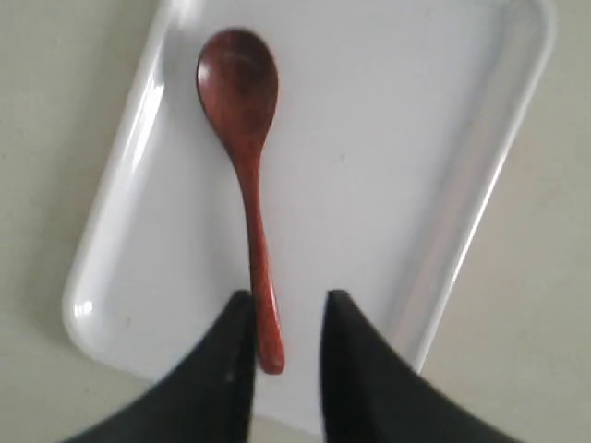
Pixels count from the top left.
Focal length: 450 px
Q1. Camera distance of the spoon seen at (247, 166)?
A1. 0.240 m.

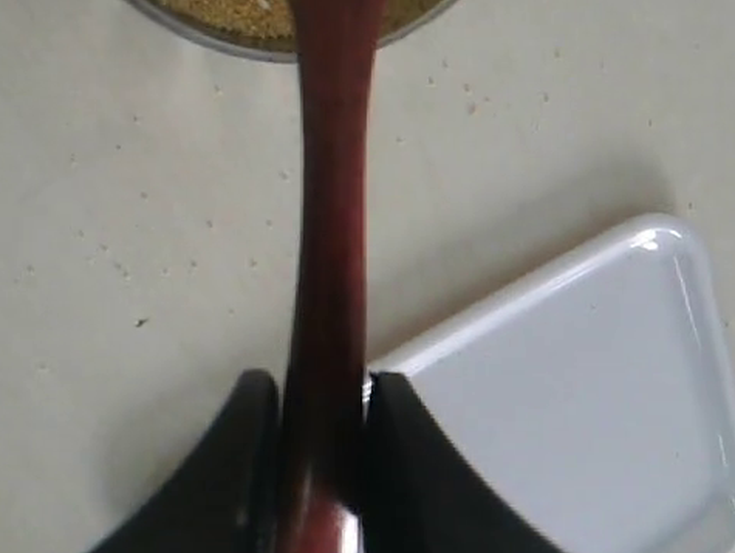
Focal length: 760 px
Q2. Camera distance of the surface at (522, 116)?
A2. 0.299 m.

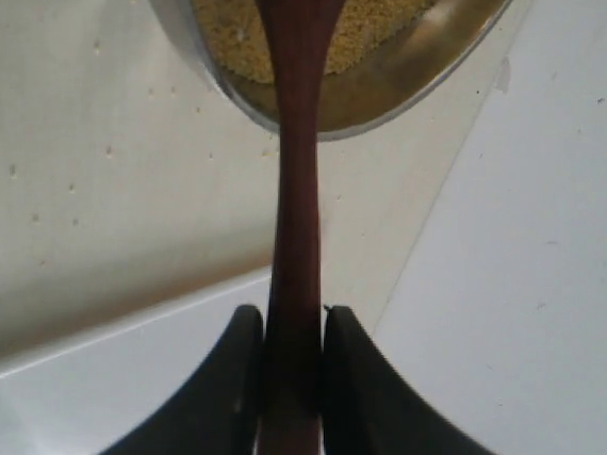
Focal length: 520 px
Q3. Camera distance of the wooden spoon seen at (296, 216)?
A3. 0.102 m.

